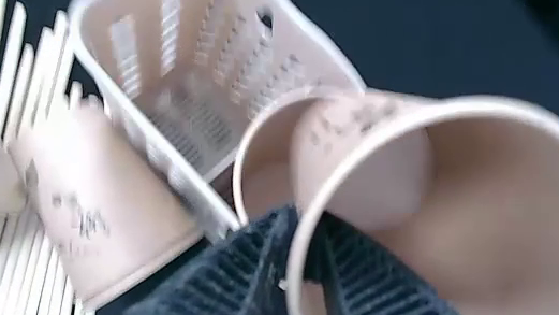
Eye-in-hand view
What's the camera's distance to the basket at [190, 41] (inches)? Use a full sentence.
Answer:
The camera is separated from the basket at [190, 41] by 11.3 in.
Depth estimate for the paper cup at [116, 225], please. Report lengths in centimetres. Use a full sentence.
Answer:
Measured from the camera, the paper cup at [116, 225] is 23.8 cm away.
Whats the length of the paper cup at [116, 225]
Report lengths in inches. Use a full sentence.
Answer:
The span of the paper cup at [116, 225] along its longest direction is 3.7 in.
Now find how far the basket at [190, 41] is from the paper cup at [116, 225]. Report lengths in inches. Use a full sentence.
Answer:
A string stretched from the paper cup at [116, 225] to the basket at [190, 41] would measure 4.4 in.
